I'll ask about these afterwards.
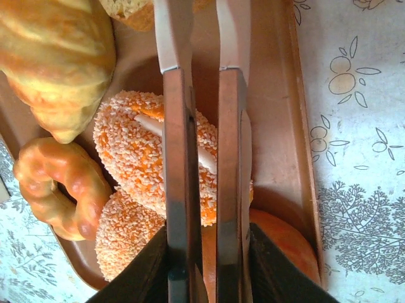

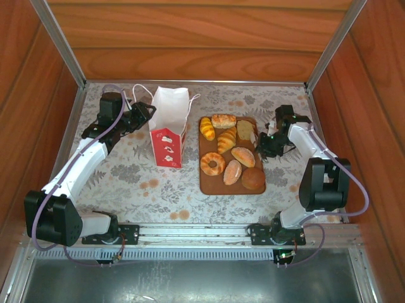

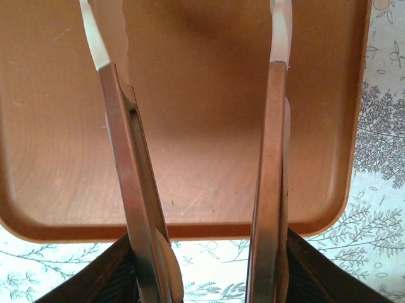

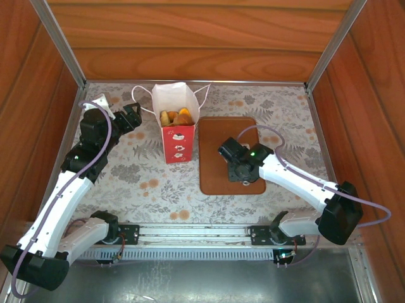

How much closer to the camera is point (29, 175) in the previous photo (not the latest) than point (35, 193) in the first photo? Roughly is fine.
4 cm

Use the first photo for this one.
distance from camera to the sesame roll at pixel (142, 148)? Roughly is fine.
13 cm

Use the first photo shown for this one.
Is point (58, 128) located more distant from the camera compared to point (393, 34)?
yep

